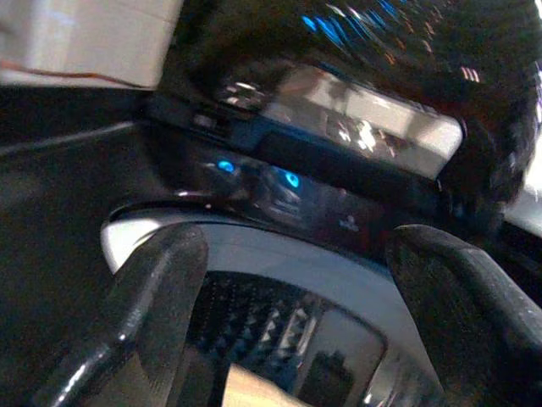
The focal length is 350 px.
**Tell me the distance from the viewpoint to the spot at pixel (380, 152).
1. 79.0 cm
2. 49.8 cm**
2.

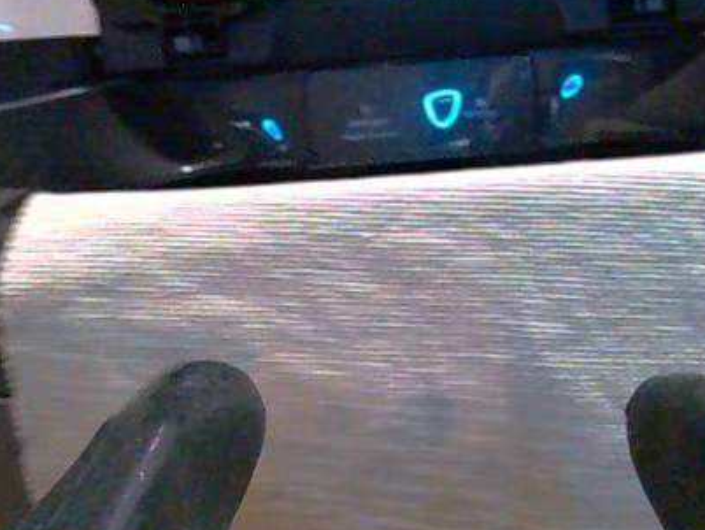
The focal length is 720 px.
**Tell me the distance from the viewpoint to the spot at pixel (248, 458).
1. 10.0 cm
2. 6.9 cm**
1.

